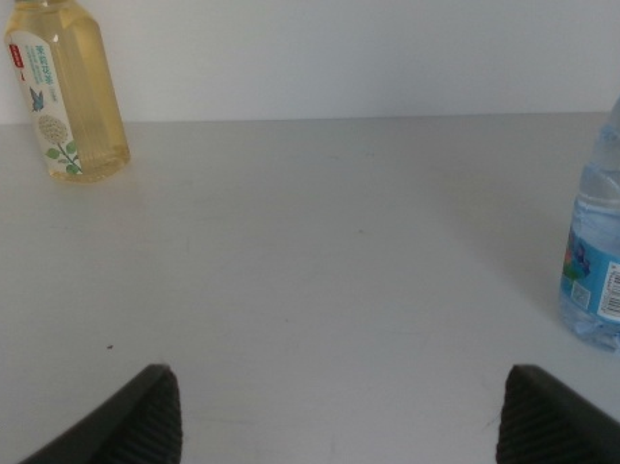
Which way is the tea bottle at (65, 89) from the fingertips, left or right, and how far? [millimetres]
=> left: 202 mm
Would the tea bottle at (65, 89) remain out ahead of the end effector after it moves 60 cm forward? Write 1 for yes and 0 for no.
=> 0
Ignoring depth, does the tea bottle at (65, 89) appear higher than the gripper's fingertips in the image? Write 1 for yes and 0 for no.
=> 1
